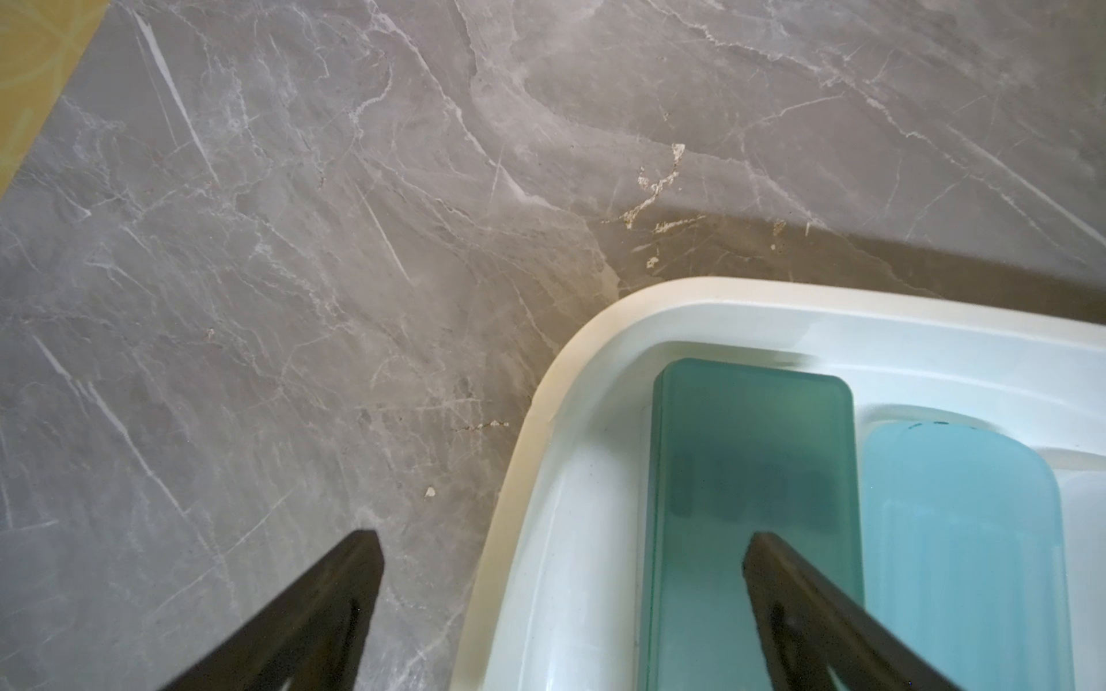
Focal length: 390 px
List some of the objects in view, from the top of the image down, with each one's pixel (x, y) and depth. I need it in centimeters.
1. green rectangular box: [738, 451]; 14.0 cm
2. light blue plastic container: [962, 530]; 16.4 cm
3. white plastic tray: [555, 598]; 17.3 cm

